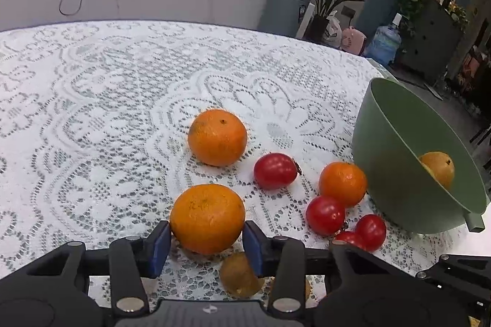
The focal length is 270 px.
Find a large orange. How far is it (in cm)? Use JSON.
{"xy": [208, 214], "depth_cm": 13.7}
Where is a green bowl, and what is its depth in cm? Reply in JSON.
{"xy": [411, 192], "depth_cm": 17.6}
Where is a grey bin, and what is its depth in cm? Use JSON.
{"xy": [288, 2], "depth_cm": 130.5}
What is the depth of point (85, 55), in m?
0.30
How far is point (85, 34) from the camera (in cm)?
33.7
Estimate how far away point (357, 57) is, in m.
0.57
